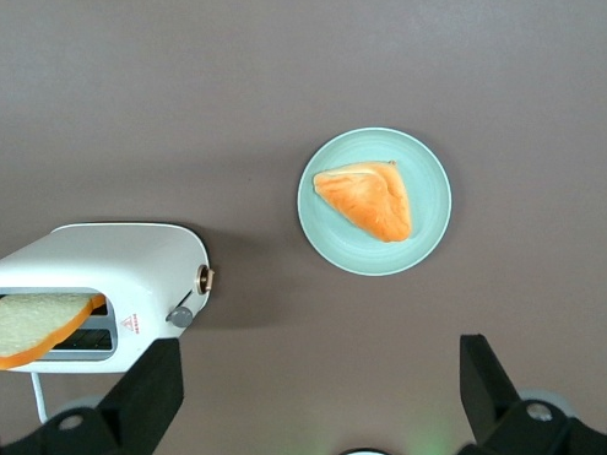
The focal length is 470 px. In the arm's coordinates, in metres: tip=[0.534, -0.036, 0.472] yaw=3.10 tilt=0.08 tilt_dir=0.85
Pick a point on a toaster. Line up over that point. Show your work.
Toaster: pixel (151, 272)
Going straight down, the gripper lands at: (367, 142)
Offset right in the image ≈ -0.238 m
Offset up in the image ≈ -0.126 m
Image right, in the arm's axes = (cos(yaw), sin(yaw)) = (cos(3.10), sin(3.10)) = (-0.999, 0.042)
Image up, in the arm's axes = (-sin(yaw), cos(yaw)) = (-0.042, -0.999)
Move = offset right · image right + offset up · image up = -0.238 · (-0.999, 0.042) + (-0.126) · (-0.042, -0.999) = (0.243, 0.116) m
Goal = tip + move = (0.534, -0.036) + (0.243, 0.116) = (0.777, 0.080) m
Length of the move = √(0.243² + 0.116²) = 0.269 m
Lined up already (within 0.02 m)? 0.269 ≥ 0.02, so no
